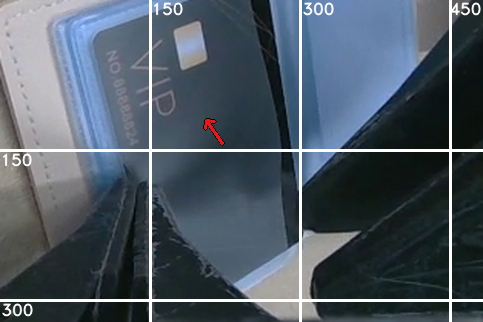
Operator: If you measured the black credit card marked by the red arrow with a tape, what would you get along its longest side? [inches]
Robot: 3.2 inches.
